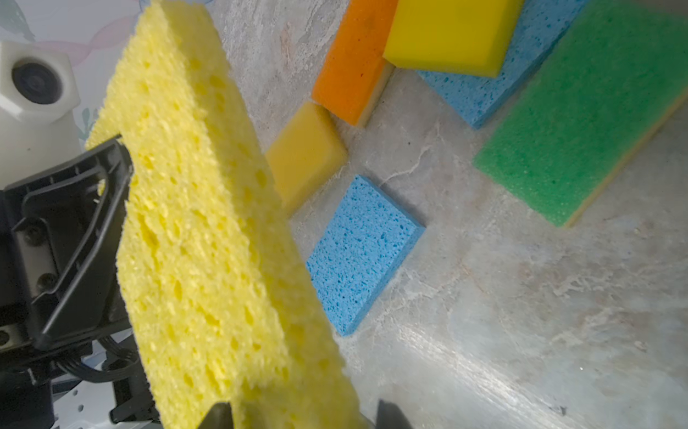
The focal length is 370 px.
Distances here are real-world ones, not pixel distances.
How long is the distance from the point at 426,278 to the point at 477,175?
86 mm

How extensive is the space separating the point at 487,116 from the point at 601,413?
0.190 m

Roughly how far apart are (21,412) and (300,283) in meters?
0.253

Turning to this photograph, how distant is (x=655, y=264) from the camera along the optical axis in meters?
0.229

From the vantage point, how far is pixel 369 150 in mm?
353

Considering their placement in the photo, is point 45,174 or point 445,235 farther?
point 445,235

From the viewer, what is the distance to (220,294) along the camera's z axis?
0.303ft

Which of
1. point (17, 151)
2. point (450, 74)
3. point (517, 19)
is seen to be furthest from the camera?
point (450, 74)

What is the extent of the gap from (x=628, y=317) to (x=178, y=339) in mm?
250

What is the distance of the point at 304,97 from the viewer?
41.1 centimetres

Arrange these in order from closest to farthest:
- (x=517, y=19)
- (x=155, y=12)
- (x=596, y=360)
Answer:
(x=155, y=12) < (x=596, y=360) < (x=517, y=19)

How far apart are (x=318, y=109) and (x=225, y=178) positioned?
295 millimetres

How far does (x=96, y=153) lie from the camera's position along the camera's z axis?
123 millimetres

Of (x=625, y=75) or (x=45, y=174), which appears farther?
(x=625, y=75)

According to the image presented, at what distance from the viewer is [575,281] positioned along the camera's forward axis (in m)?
0.251

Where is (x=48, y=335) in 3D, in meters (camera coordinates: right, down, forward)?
(-0.115, 0.044, 0.132)

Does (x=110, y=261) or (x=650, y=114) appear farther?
(x=650, y=114)

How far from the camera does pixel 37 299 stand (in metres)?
0.131

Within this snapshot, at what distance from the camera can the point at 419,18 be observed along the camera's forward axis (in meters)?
0.284

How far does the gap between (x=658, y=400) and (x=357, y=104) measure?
274 millimetres

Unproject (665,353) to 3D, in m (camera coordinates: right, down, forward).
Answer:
(0.175, 0.072, 0.225)

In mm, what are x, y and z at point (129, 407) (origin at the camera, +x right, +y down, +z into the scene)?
(-198, 167, 321)

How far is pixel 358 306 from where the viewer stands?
1.087 ft
